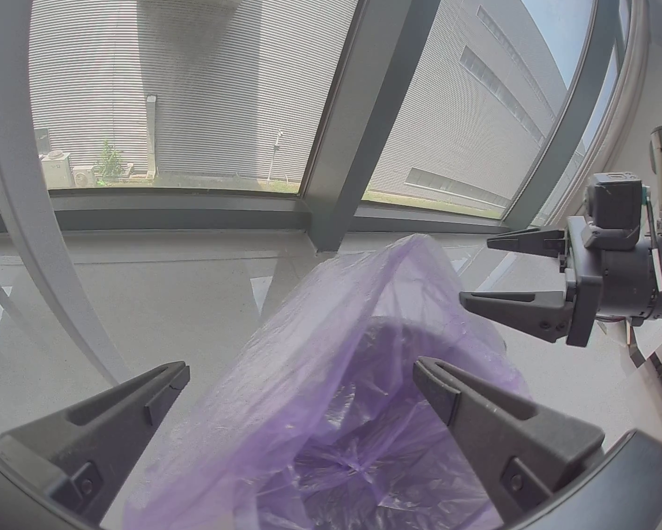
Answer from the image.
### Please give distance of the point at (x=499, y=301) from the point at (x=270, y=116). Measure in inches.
21.5 inches

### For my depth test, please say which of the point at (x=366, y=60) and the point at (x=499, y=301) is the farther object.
The point at (x=366, y=60)

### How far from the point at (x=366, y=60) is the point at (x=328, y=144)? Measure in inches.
8.0 inches

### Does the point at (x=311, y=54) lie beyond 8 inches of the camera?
Yes

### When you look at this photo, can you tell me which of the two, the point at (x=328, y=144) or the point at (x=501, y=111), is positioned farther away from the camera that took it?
The point at (x=501, y=111)

